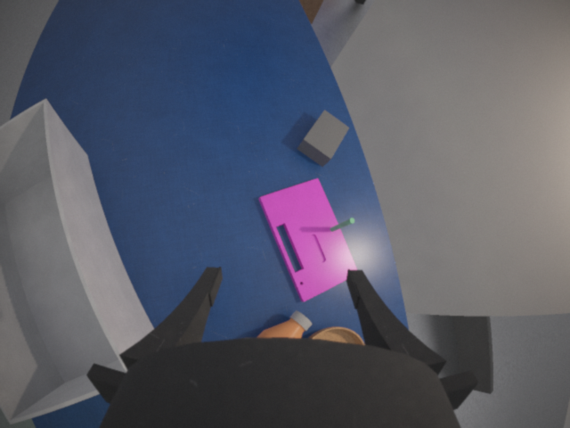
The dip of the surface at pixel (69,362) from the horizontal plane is 0 deg.
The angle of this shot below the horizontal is 68 deg.
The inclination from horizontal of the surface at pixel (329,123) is 0 deg.
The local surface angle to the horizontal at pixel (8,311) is 90 deg.
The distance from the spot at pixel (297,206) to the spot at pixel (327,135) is 5 in.
